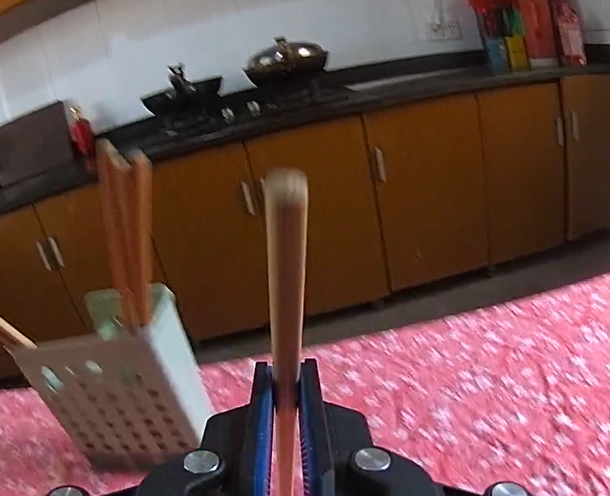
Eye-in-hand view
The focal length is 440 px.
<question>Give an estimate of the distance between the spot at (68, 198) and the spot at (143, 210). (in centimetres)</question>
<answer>Best guess: 134.2 cm.</answer>
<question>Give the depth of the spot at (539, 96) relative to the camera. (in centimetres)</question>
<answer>About 139.9 cm from the camera.</answer>
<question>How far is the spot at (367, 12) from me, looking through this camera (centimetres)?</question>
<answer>I'd estimate 177.2 cm.</answer>
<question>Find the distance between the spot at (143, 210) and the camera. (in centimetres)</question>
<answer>I'd estimate 21.3 cm.</answer>
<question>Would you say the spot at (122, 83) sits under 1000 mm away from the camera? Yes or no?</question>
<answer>no</answer>
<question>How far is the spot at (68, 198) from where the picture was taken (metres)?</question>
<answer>The depth is 1.339 m.</answer>
